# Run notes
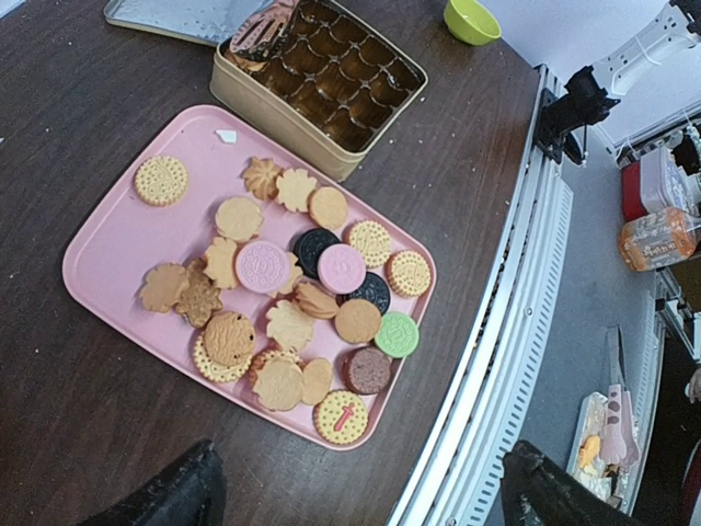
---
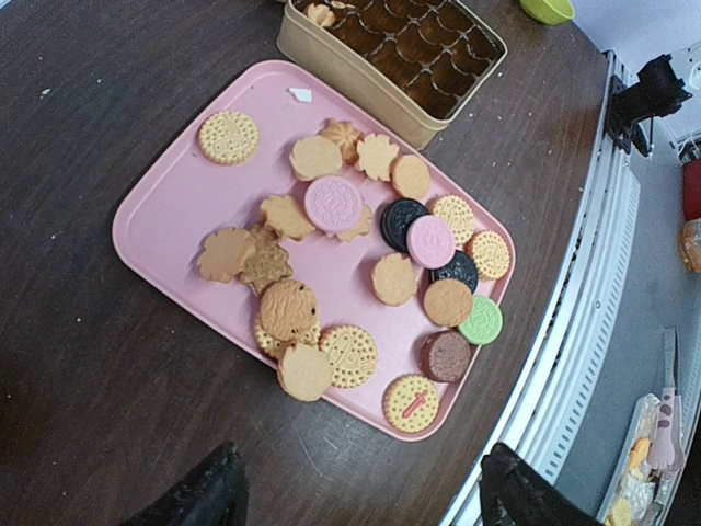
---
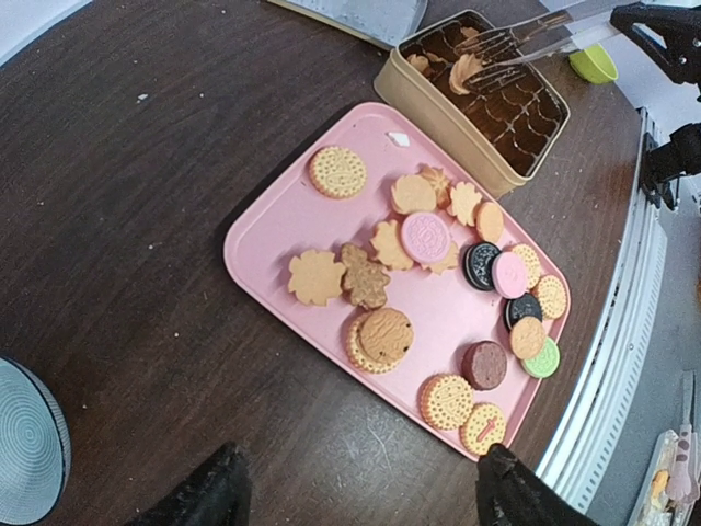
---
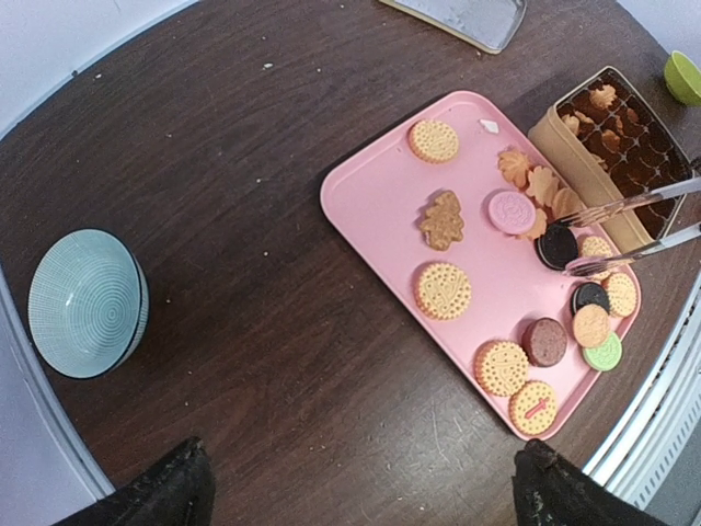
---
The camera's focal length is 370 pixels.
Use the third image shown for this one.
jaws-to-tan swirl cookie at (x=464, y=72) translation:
8.9cm to the right; 13.2cm up; 27.1cm forward
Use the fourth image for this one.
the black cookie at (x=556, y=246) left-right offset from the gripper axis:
18.4cm to the right
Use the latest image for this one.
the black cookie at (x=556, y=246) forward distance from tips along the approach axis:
24.0cm
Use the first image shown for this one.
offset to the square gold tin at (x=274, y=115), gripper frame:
8.4cm to the left; 9.0cm up; 28.5cm forward
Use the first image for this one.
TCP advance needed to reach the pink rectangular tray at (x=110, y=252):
17.7cm
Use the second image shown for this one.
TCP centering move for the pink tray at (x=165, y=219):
14.7cm to the left; 2.2cm up
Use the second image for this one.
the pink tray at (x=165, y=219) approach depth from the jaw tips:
17.7cm
